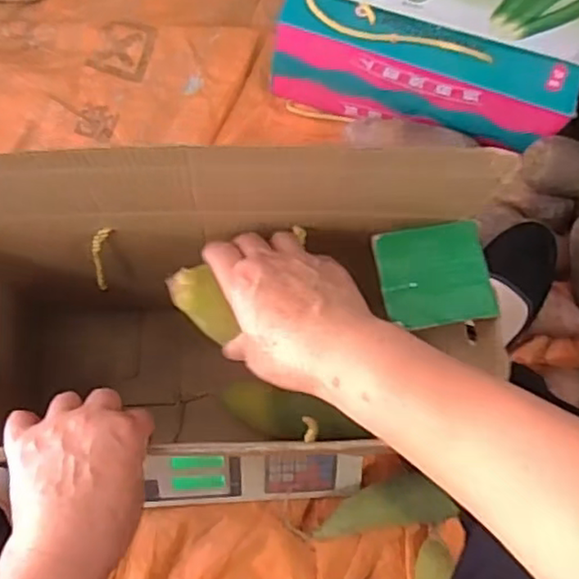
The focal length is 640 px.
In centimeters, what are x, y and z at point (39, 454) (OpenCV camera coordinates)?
(-14.1, 9.3, 34.8)

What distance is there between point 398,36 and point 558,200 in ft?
0.888

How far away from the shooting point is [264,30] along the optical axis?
34.45 inches

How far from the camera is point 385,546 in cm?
72.9

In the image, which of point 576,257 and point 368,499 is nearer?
point 368,499

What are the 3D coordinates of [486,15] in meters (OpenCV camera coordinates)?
(0.205, -0.286, 0.708)

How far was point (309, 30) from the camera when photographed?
0.734 meters

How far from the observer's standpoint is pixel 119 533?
0.331 meters

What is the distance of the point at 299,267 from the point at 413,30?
482 mm

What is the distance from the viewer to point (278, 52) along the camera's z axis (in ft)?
2.542

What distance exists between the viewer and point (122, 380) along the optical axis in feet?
2.111

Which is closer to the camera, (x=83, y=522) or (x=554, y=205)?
(x=83, y=522)

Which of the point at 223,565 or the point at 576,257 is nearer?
the point at 223,565

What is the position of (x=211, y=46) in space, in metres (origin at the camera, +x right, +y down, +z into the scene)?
(-0.104, -0.320, 0.862)

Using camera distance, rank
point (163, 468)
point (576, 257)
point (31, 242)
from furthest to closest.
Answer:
1. point (576, 257)
2. point (163, 468)
3. point (31, 242)

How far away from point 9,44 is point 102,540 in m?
0.760

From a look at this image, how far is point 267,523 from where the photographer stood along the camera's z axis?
2.331ft

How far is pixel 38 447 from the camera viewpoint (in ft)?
1.149

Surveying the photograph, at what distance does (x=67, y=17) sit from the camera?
0.878 m

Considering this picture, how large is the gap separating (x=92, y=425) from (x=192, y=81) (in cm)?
60.4

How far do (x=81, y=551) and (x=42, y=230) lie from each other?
22.4 cm

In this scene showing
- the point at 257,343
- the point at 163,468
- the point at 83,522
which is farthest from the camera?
the point at 163,468

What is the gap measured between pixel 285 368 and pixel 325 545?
1.428ft
